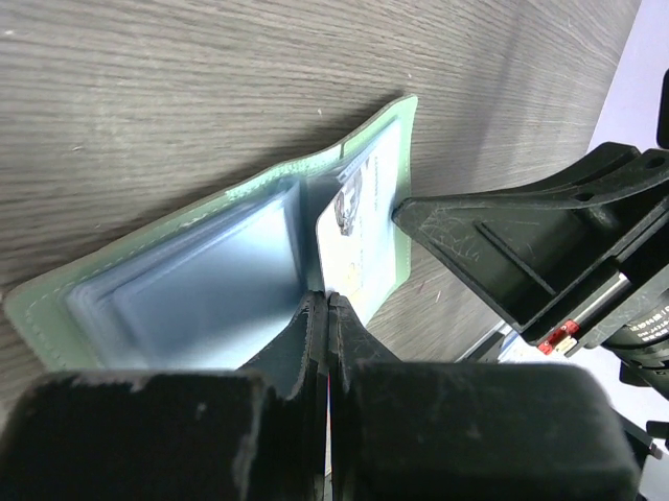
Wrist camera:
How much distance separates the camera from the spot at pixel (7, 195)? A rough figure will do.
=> 3 inches
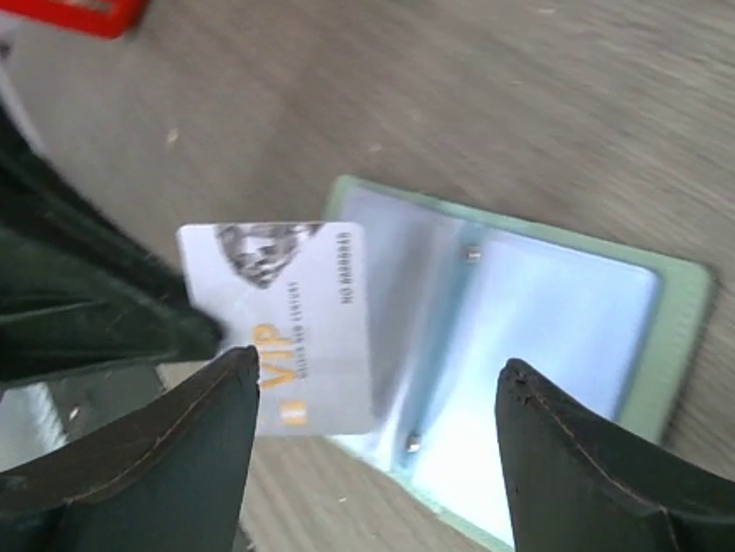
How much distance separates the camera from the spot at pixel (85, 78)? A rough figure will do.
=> 19 inches
